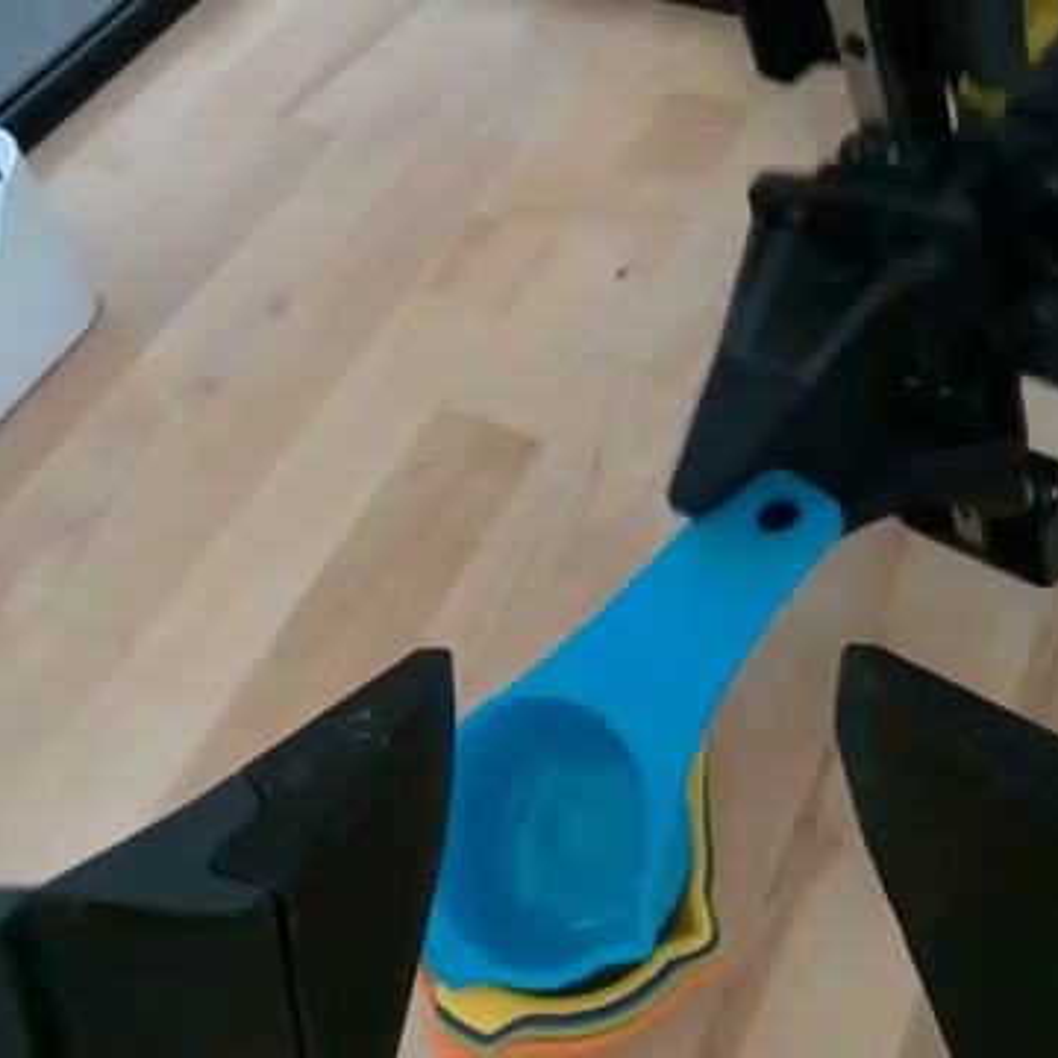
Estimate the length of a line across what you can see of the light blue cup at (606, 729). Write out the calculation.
Physical span ≈ 11.2 cm
Edge pixels: (494, 983), (699, 522)
Span in pixels = √((699 − 494)² + (983 − 522)²) = 505 px
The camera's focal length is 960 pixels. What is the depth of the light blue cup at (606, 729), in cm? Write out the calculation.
Depth = focal length × physical span / span in pixels = 960 × 11.2 / 505 = 21.3 cm
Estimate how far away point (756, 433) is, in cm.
20.1
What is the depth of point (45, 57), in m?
0.52
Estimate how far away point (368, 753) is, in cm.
7.7
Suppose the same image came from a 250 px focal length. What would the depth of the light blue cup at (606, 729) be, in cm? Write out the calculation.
Depth = focal length × physical span / span in pixels = 250 × 11.2 / 505 = 5.5 cm
